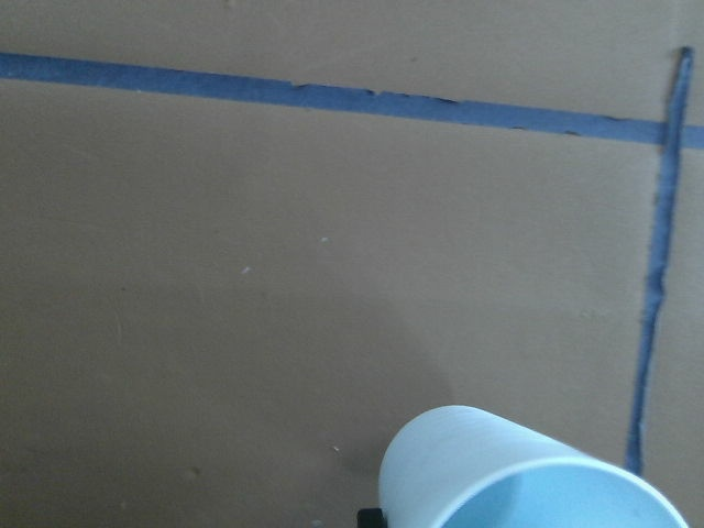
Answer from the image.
Give me the range from the camera to point (438, 498).
Options: 15.8 cm | 8.1 cm
=> 15.8 cm
Give me the range from the camera to point (260, 437).
Options: 9.9 cm | 21.7 cm | 6.6 cm | 14.6 cm
=> 21.7 cm
Give me the range from the camera to point (349, 438).
Options: 22.1 cm | 13.3 cm
=> 22.1 cm
